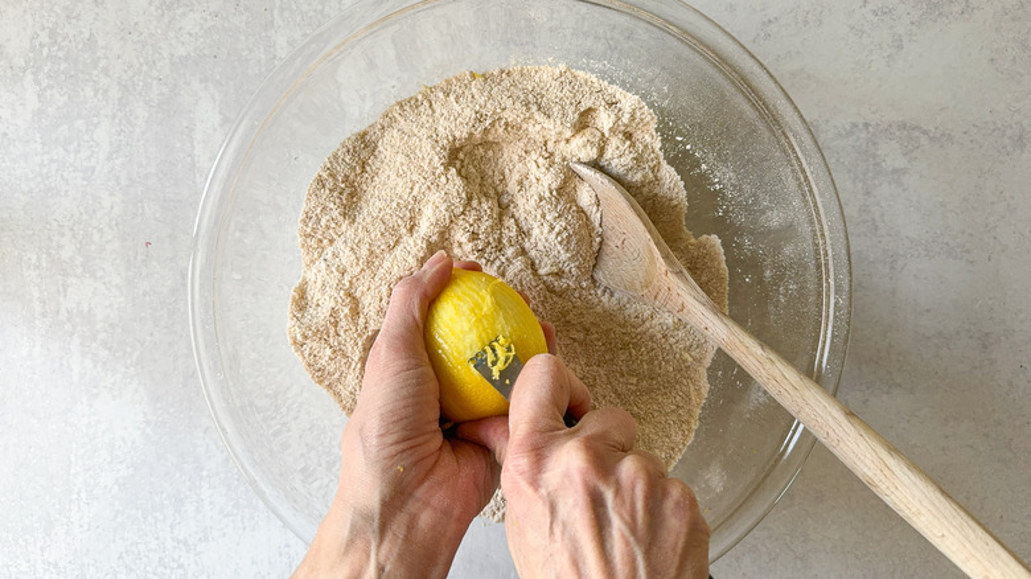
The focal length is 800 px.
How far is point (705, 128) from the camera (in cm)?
49.5
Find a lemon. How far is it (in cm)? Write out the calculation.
Location: (473, 333)
Edges: (464, 421), (489, 275)
Apparent size = √((489 − 464)² + (421 − 275)²) = 148 px
Real size ≈ 7.5 cm
Distance = focal length × real size / apparent size = 800 × 7.5 / 148 = 40.5 cm
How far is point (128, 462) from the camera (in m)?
0.558
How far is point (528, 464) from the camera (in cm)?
36.2
